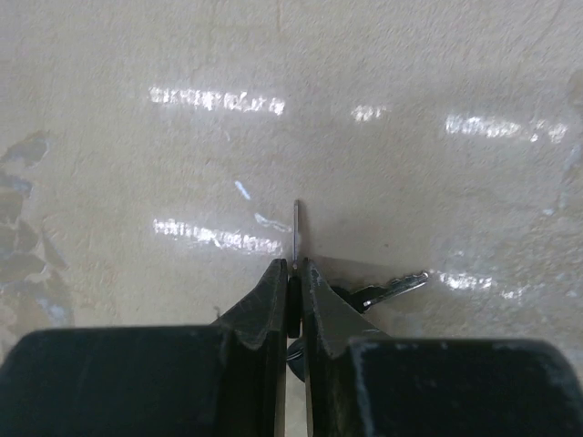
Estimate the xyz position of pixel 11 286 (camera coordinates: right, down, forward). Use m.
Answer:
(-0.164, 0.036, 0.202)

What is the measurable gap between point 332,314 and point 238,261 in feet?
0.27

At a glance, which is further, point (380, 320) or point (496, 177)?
point (380, 320)

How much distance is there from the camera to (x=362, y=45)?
128 mm

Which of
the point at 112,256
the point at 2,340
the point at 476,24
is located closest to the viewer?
the point at 476,24

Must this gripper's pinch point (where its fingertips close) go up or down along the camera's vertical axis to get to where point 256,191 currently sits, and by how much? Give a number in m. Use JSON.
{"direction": "up", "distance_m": 0.031}

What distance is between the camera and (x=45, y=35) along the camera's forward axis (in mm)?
160

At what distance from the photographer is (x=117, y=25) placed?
15.0 cm

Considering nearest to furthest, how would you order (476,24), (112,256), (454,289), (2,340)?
(476,24) → (454,289) → (112,256) → (2,340)

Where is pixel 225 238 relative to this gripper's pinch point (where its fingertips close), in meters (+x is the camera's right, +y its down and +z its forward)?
(-0.031, -0.011, 0.010)

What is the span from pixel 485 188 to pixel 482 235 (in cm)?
1.7

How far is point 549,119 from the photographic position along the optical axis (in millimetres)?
118

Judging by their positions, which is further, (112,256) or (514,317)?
(112,256)

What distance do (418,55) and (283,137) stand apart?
5.7 cm

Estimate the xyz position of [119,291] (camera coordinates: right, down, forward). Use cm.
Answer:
(-9.2, 3.5, 18.2)

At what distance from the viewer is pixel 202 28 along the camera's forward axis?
141mm

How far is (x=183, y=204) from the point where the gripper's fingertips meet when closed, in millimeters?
58

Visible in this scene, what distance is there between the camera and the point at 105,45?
154 millimetres

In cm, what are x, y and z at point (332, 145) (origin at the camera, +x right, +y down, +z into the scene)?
(1.3, -3.0, 13.8)

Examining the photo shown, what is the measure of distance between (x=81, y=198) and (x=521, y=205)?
193mm

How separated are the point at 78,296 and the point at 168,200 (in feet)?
0.27

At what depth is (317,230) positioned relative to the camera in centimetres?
14.7

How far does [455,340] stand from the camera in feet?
0.11

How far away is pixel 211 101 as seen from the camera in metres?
0.15

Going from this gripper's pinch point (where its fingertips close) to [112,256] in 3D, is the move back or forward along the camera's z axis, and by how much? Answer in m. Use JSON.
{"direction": "forward", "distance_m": 0.029}

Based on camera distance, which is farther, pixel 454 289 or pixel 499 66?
pixel 454 289

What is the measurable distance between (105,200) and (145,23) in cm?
8.2
